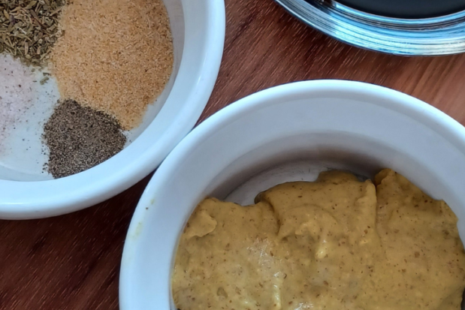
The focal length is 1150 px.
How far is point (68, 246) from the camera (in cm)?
26.6
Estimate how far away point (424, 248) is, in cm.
24.9
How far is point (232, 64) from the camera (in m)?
0.272
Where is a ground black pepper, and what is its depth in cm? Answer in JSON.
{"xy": [80, 138], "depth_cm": 26.6}
